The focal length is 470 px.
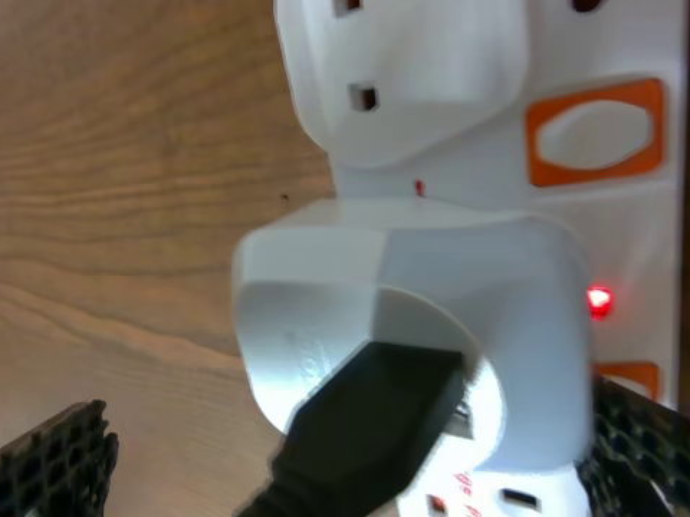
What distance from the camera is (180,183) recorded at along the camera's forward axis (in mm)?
171

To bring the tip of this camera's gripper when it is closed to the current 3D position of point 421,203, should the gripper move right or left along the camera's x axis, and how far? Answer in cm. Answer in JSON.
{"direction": "right", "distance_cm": 2.1}

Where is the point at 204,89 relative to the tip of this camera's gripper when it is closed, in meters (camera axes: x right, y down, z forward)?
(-0.040, -0.089, 0.054)

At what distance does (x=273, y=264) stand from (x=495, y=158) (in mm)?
46

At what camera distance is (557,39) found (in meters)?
0.077

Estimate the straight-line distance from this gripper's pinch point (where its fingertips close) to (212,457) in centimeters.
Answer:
16.8

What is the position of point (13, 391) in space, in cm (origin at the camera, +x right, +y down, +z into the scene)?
(-26.0, 10.5, 35.0)

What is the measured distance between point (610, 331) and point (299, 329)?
0.202ft

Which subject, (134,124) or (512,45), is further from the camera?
(134,124)

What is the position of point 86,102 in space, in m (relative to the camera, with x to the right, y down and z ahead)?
(-0.103, -0.062, 0.180)

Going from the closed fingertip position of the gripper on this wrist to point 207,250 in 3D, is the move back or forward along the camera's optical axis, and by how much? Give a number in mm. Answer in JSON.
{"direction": "forward", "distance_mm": 83}

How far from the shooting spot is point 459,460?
78 mm

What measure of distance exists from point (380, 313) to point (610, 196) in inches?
1.88

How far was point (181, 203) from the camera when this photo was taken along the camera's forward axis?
0.175 m

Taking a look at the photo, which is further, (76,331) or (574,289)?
(76,331)

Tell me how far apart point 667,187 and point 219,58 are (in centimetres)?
12.2

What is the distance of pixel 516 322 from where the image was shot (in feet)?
0.225

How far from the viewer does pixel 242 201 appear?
15.9 centimetres

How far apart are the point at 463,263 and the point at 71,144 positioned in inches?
7.53

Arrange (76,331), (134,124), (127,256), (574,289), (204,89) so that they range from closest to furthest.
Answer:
(574,289) → (204,89) → (134,124) → (127,256) → (76,331)

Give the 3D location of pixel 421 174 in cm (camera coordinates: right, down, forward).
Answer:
(1.5, -1.7, 9.6)

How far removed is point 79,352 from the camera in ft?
0.874

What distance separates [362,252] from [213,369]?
0.151 meters

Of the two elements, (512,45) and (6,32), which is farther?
(6,32)

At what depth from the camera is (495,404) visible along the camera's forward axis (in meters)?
0.072

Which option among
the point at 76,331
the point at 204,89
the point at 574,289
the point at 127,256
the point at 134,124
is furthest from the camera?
the point at 76,331

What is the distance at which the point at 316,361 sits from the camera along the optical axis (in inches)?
3.38
